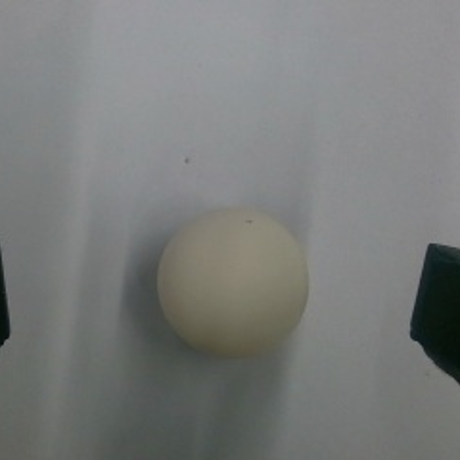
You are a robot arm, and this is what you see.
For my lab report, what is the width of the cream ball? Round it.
4 centimeters
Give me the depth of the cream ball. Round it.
10 centimeters
